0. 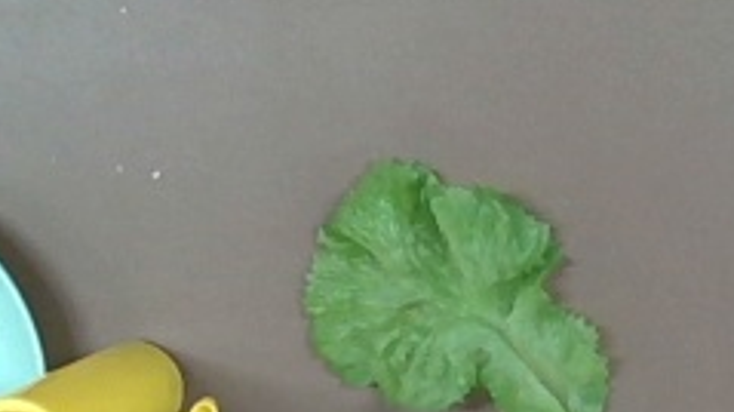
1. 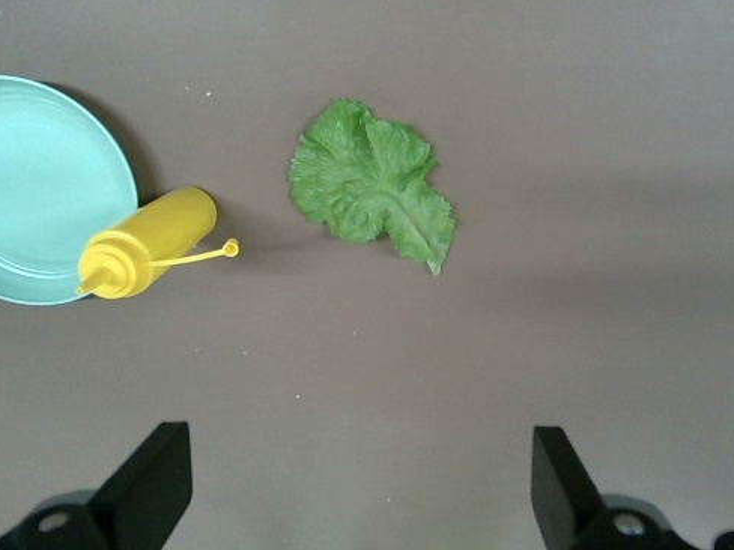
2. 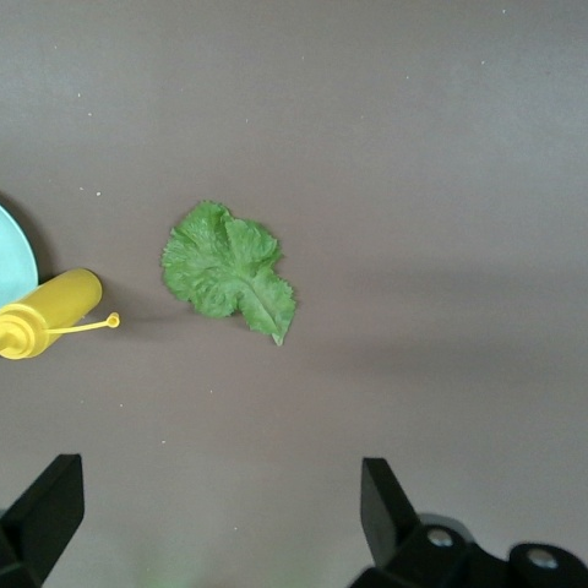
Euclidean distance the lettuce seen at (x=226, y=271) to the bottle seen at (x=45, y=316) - 0.184 metres
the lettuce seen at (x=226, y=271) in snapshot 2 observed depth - 0.497 metres
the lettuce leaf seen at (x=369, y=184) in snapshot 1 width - 0.143 metres
